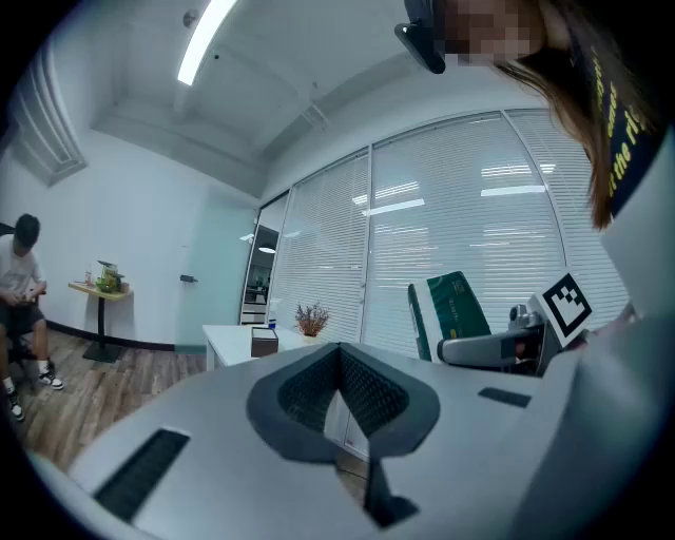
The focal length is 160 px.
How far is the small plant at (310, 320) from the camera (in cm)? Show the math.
Real span ≈ 18.3 cm
Endpoints: (298, 322), (328, 318)
Span in pixels = √((328 - 298)² + (322 - 318)²) = 30 px
Depth = focal length · real span / span in pixels = 160 · 18.3 / 30 = 97.6 cm
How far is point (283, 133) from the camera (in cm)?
209.4
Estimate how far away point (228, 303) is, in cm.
205.3
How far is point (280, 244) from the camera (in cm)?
175.0
